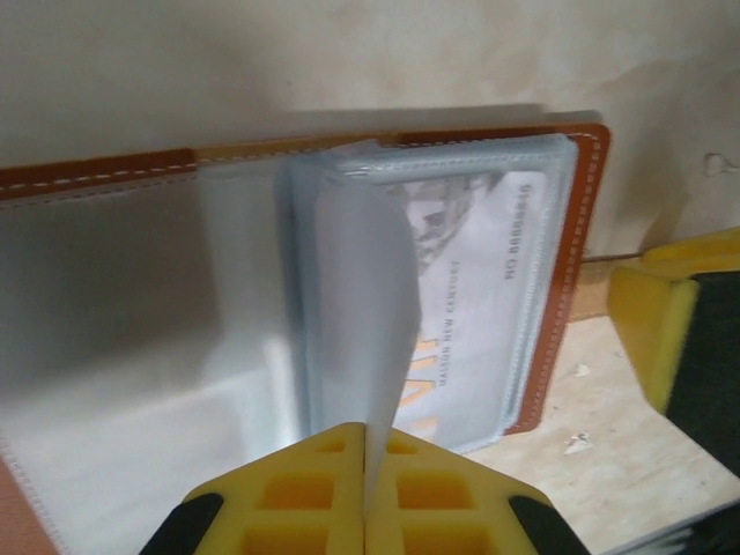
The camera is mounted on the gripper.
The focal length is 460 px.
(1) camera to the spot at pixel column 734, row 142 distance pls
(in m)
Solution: 0.135
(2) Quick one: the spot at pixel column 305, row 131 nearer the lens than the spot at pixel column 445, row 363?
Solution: yes
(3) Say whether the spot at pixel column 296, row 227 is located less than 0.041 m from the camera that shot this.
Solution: no
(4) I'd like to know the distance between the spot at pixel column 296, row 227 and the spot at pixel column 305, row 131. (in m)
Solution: 0.021
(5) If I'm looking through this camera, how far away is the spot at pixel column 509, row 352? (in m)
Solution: 0.130
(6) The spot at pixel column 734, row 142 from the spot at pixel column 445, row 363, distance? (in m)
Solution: 0.111
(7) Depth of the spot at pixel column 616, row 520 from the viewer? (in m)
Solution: 0.235
